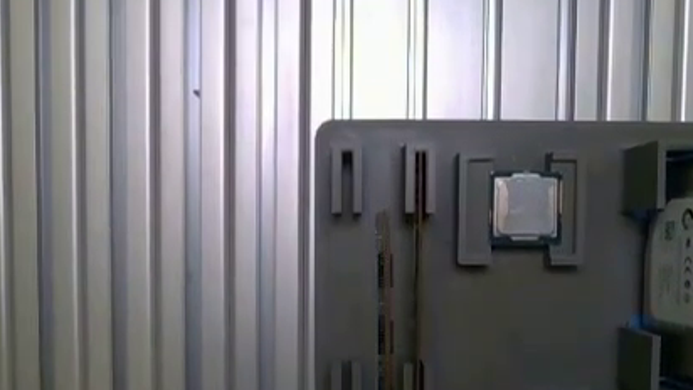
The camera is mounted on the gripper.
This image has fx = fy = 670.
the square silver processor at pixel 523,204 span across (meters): 0.033
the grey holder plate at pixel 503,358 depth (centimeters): 34.8
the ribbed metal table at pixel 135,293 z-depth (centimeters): 35.2
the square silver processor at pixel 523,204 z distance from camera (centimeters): 33.2
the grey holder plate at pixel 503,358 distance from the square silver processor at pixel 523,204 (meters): 0.081
